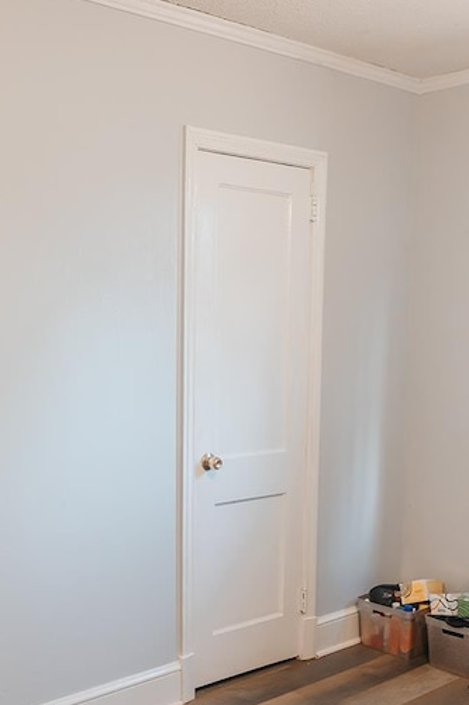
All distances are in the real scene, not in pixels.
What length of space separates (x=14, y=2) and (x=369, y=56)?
1655 mm

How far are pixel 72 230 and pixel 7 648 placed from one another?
1.41 m

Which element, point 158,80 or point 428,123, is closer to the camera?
point 158,80

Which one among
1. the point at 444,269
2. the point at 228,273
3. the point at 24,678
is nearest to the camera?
the point at 24,678

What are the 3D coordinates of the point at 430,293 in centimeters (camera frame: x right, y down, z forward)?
(92, -27, 450)

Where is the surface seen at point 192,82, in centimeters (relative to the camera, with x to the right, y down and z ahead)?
(-16, -97, 354)

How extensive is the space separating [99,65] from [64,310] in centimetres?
83

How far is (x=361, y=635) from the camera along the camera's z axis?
429 centimetres

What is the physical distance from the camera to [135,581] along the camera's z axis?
3351 millimetres

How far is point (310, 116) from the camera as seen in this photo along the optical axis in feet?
13.2

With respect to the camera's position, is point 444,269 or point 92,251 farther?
point 444,269

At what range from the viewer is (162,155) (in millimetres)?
3436

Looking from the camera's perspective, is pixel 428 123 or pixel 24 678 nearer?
pixel 24 678

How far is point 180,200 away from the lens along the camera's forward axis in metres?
3.50

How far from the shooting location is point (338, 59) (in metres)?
4.09

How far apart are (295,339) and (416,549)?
132 centimetres

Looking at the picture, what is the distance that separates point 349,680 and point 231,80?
246 cm

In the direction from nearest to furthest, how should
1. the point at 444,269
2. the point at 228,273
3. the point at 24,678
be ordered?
the point at 24,678 < the point at 228,273 < the point at 444,269

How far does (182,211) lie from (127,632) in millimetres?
1566

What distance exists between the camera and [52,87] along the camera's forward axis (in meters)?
3.11

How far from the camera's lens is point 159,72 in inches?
135

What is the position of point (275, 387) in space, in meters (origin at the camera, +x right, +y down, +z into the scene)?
(0.17, 0.15, 3.92)

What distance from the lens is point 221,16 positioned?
3.55m
